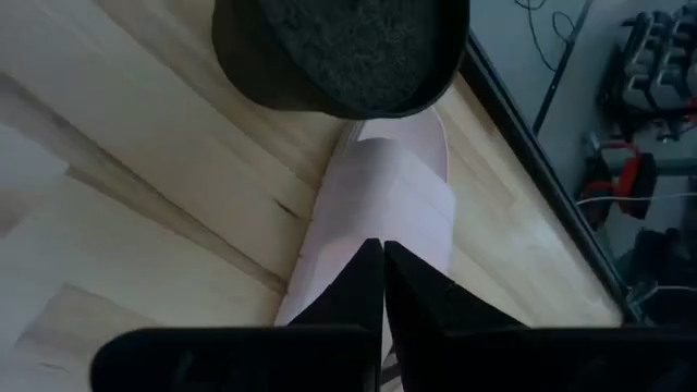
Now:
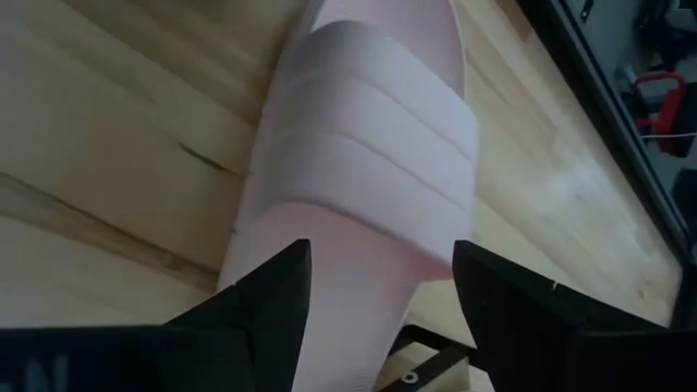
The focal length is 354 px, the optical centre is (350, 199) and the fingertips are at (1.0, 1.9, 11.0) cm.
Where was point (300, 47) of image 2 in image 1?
[351, 147]
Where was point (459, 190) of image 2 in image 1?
[442, 240]
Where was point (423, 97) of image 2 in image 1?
[422, 183]
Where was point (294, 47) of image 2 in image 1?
[347, 146]
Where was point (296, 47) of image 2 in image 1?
[349, 147]
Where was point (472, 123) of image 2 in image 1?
[451, 198]
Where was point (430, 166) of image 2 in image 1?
[424, 224]
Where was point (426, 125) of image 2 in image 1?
[423, 200]
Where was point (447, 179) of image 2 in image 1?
[435, 232]
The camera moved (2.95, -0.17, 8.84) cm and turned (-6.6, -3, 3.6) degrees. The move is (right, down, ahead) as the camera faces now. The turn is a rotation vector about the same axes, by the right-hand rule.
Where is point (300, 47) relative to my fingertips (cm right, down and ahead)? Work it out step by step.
Same point in image 1: (351, 147)
Lens distortion: small
With the camera's turn undone = (351, 147) rotated by (6.6, 3, -3.6) degrees = (365, 104)
Disparity in x = 365 - 300 = 65 px
Pixels from centre = 365 - 350 = 15 px
Depth = (focal length * move right - pixels from centre * move ahead) / disparity = (354 * 2.95 - 15 * 8.84) / 65 = (1044.3 - 132.6) / 65 = 911.7 / 65 = 14.0 cm
Right of the camera = (x - centre x) * depth / focal length = (300 - 350) * 14.0 / 354 = -2.0 cm
Down from the camera = (y - centre y) * depth / focal length = (47 - 199) * 14.0 / 354 = -6.0 cm
Offset = (right, down, depth) - fingertips = (-2.0, -6.0, 14.0) - (1.0, 1.9, 11.0) = (-3.0, -7.9, 3.0) cm
Would closing now pinch that exact spot? no
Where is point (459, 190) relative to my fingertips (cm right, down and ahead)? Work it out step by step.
Same point in image 1: (442, 240)
Lens distortion: small
With the camera's turn undone = (442, 240) rotated by (6.6, 3, -3.6) degrees = (463, 193)
Disparity in x = 463 - 459 = 4 px, too small to triangulate
Depth by eye ≈ 14.5 cm
Right of the camera = (x - centre x) * depth / focal length = (459 - 350) * 14.5 / 354 = 4.5 cm
Down from the camera = (y - centre y) * depth / focal length = (190 - 199) * 14.5 / 354 = -0.4 cm
Offset = (right, down, depth) - fingertips = (4.5, -0.4, 14.5) - (1.0, 1.9, 11.0) = (3.5, -2.3, 3.5) cm
Would closing now pinch that exact spot? no
